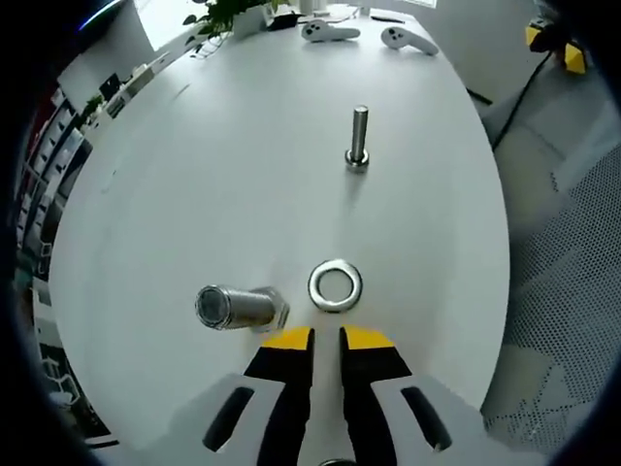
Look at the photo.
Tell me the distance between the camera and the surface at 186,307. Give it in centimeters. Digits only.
13.7
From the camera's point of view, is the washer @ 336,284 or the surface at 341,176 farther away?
surface at 341,176
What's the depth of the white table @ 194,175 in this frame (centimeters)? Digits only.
18.2
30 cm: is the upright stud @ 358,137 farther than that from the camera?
no
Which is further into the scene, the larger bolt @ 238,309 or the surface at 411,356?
surface at 411,356
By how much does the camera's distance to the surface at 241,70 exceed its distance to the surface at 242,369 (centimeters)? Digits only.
15.7
